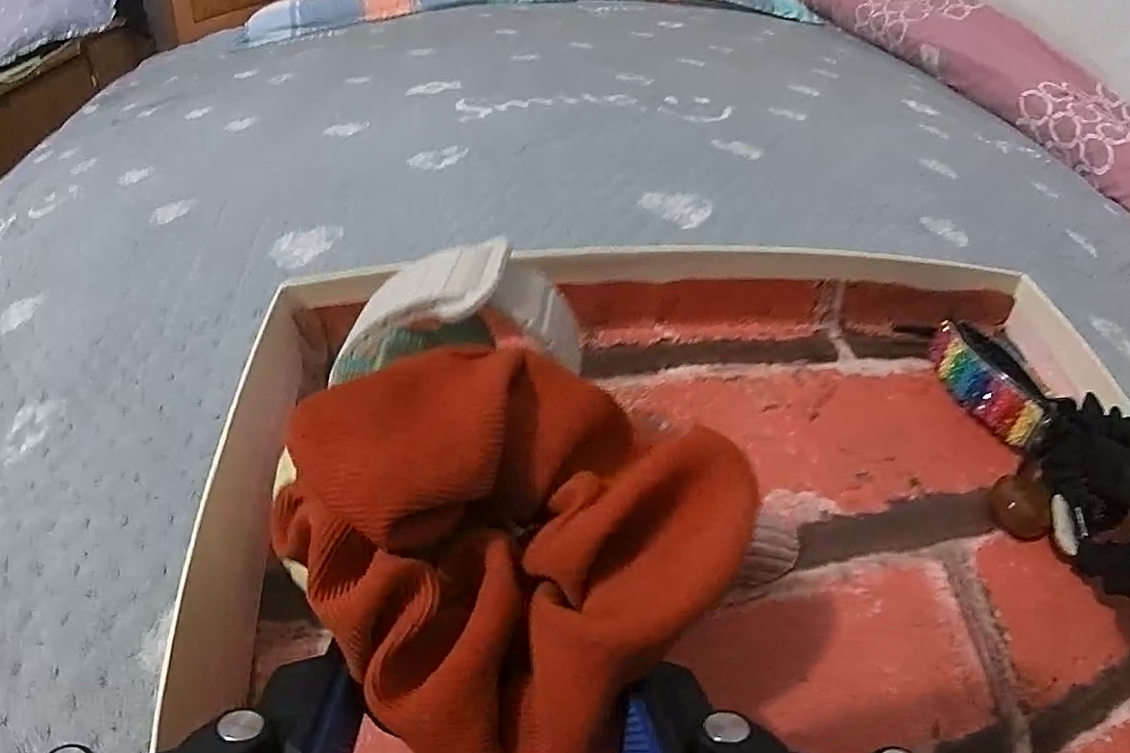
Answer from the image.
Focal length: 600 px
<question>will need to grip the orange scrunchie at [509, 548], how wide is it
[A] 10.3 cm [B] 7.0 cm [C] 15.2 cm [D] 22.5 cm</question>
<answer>B</answer>
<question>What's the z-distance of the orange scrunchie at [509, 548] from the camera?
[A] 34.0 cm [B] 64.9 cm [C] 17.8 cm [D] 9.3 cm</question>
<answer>D</answer>
